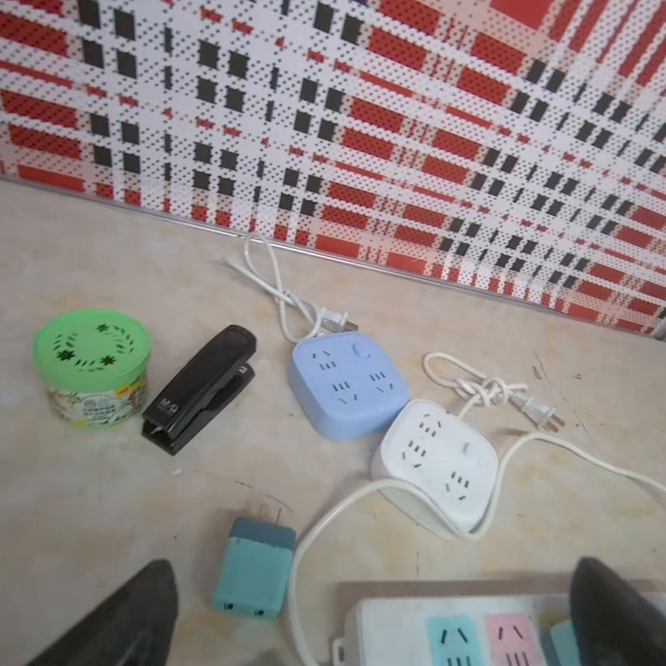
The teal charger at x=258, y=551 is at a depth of 0.247 m.
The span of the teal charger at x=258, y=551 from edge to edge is 0.039 m.
